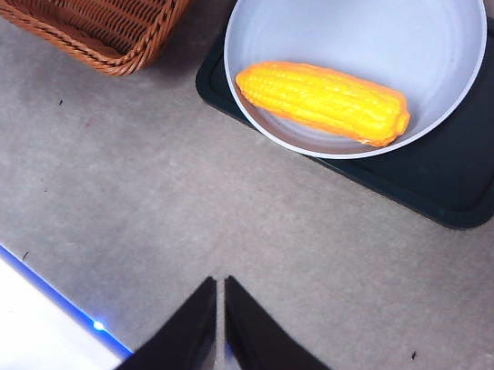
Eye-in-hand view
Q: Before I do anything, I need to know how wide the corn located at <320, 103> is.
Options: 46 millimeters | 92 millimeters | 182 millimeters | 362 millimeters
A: 46 millimeters
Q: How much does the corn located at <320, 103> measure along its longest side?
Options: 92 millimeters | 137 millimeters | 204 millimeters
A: 137 millimeters
